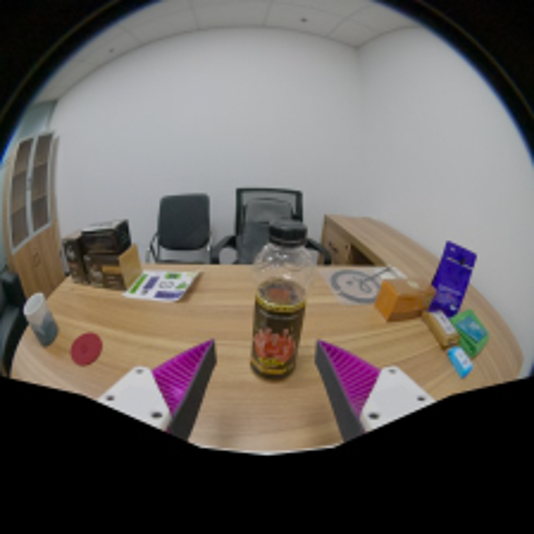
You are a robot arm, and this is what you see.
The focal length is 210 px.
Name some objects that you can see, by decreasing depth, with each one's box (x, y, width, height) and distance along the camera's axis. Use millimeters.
1. black office chair: [150, 193, 62, 69]; 1342 mm
2. black office chair: [210, 188, 121, 77]; 1159 mm
3. wooden cabinet: [322, 215, 52, 50]; 1136 mm
4. black and brown box: [83, 243, 60, 48]; 420 mm
5. black and brown box: [81, 219, 50, 36]; 384 mm
6. orange box: [374, 279, 62, 43]; 379 mm
7. clear plastic bottle: [250, 219, 65, 160]; 206 mm

